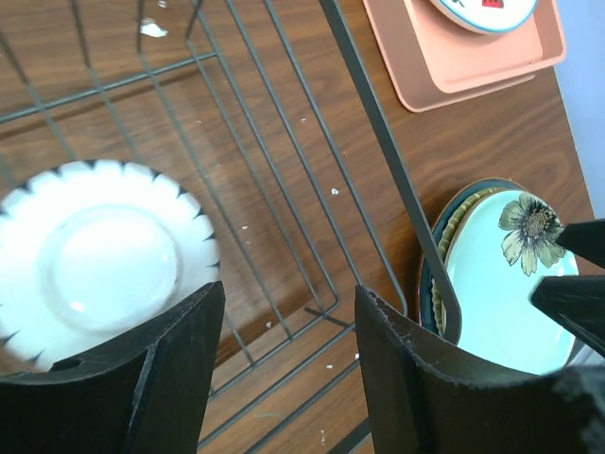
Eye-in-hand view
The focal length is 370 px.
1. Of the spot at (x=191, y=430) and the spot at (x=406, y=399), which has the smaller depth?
The spot at (x=406, y=399), I think.
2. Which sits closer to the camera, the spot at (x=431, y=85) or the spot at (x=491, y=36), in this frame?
Looks like the spot at (x=431, y=85).
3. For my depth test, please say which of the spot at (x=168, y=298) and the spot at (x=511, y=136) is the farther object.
The spot at (x=511, y=136) is more distant.
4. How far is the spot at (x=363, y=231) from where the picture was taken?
Somewhere near 31.4 cm.
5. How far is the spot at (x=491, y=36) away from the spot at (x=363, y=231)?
Approximately 25.2 cm.
